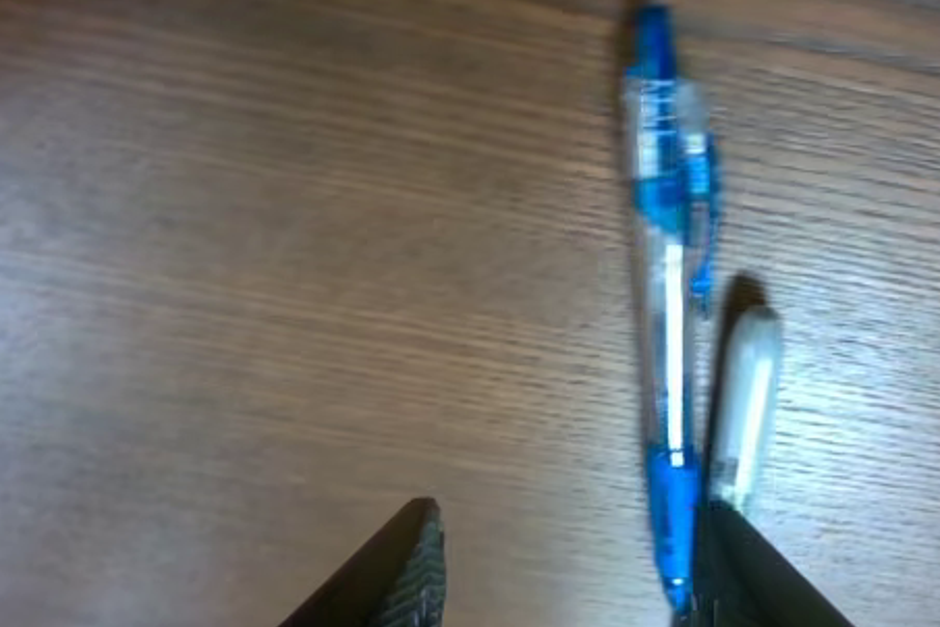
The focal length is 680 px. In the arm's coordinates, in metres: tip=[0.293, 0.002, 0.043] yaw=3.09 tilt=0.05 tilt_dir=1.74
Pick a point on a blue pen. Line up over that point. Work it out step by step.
Blue pen: at (665, 329)
Going straight down, the gripper lands at: (569, 332)
Offset right in the picture ~ 0.019 m
Offset up in the picture ~ 0.002 m
Picture right, in the arm's axes = (cos(yaw), sin(yaw)) = (cos(3.09), sin(3.09)) = (-0.999, 0.052)
Picture up, in the arm's axes = (-sin(yaw), cos(yaw)) = (-0.052, -0.999)
Move = offset right * picture right + offset up * picture up = 0.019 * (-0.999, 0.052) + 0.002 * (-0.052, -0.999) = (-0.019, -0.001) m
Goal = tip + move = (0.293, 0.002) + (-0.019, -0.001) = (0.274, 0.001) m
Distance to move = sqrt((-0.019)**2 + (-0.001)**2) = 0.019 m
Lined up already (within 0.02 m)? 0.019 < 0.02, so yes
